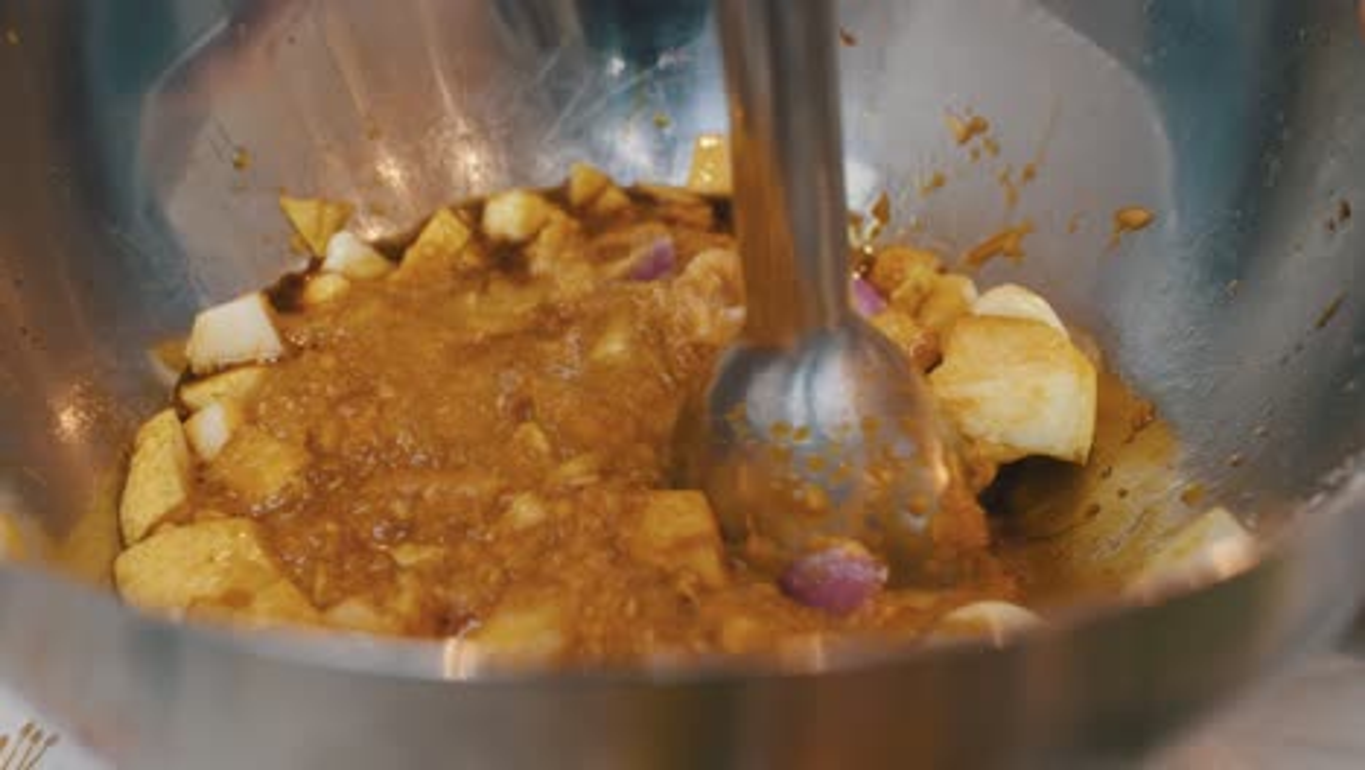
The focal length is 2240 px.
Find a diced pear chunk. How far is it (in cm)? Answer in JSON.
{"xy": [211, 573], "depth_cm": 48.3}
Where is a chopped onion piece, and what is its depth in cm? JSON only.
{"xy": [835, 578], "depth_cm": 47.4}
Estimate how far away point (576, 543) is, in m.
0.484
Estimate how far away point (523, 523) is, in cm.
49.1
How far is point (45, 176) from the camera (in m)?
0.540
